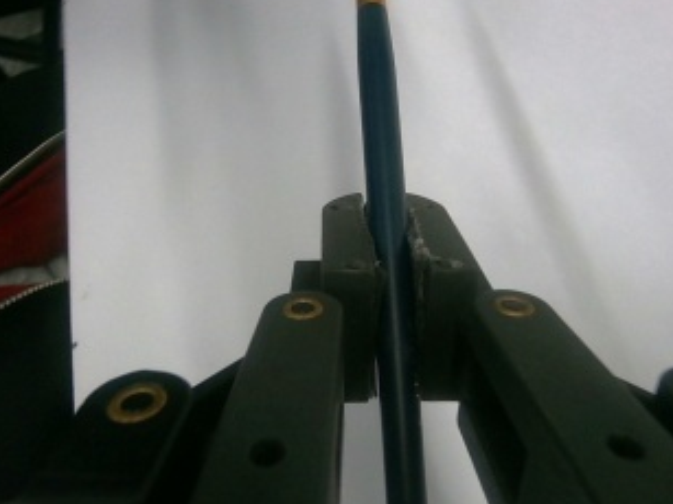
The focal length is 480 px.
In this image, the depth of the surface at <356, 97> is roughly 194 mm.
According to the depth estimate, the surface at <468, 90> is 181 mm from the camera.
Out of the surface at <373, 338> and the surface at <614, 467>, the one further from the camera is the surface at <373, 338>.
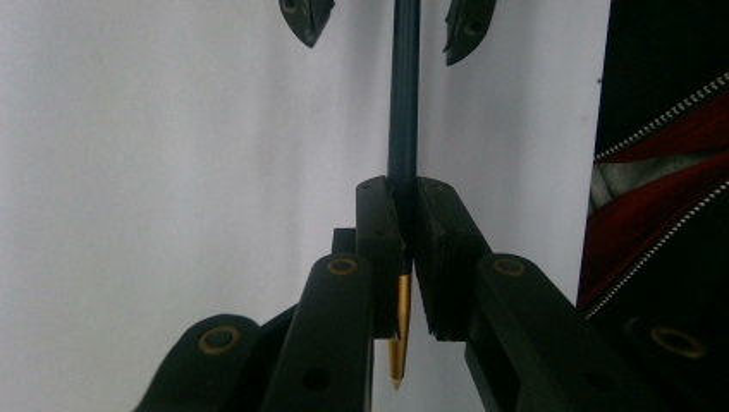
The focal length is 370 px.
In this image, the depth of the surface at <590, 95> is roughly 180 mm.
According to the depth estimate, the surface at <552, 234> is 186 mm from the camera.
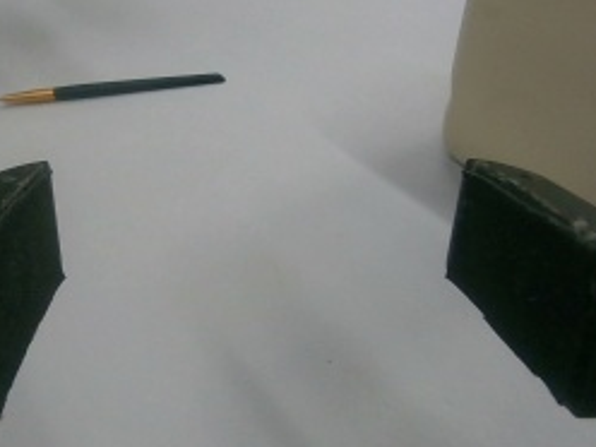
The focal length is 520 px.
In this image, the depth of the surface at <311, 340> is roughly 199 mm.
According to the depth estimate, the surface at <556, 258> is 83 mm from the camera.
